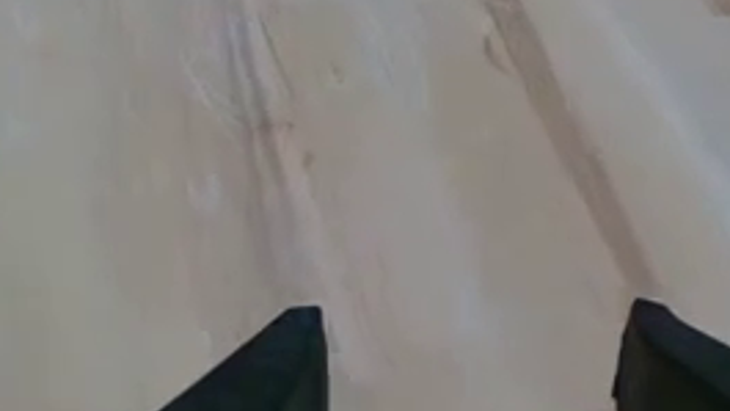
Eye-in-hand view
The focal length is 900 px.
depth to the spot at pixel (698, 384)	0.082 m
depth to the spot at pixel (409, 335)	0.278 m
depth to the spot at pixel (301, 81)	0.338 m
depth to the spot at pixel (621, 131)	0.321 m
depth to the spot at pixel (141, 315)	0.284 m
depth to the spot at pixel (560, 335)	0.276 m
